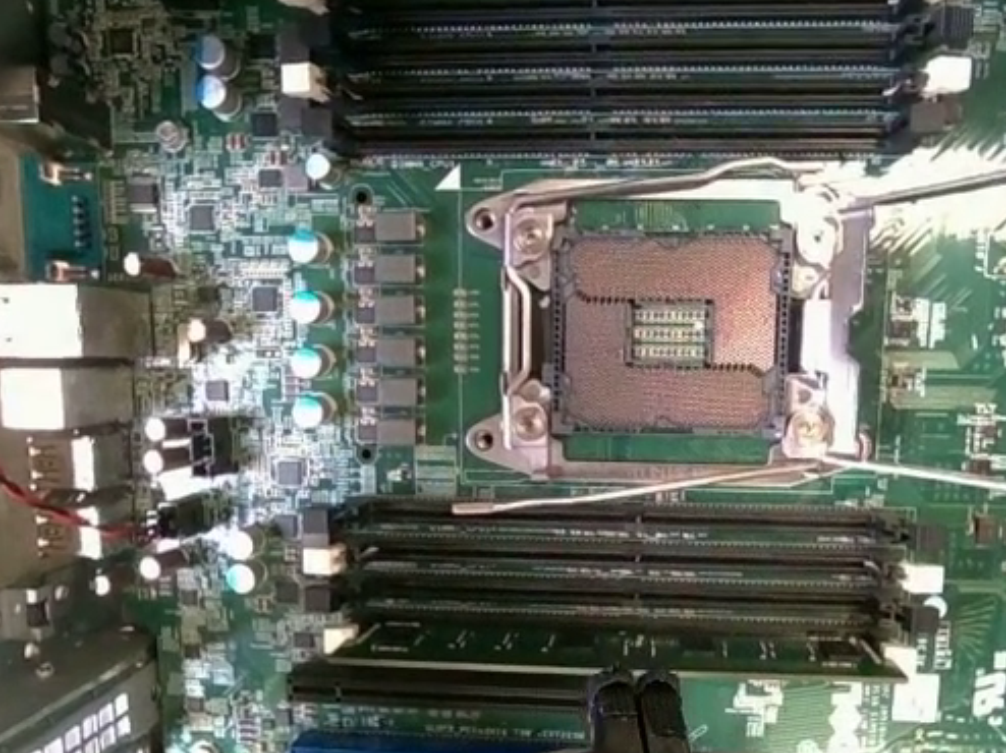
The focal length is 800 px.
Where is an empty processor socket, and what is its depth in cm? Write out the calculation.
Position in the image: (664, 336)
Edges: (556, 332), (783, 332)
Span in pixels = 783 - 556 = 227 px
Actual span ≈ 5.6 cm
Depth = focal length * actual span / span in pixels = 800 * 5.6 / 227 = 19.7 cm
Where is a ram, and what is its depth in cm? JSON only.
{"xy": [620, 640], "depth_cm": 20.9}
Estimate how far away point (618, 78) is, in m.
0.193
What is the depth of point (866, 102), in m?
0.188
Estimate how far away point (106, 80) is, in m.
0.206
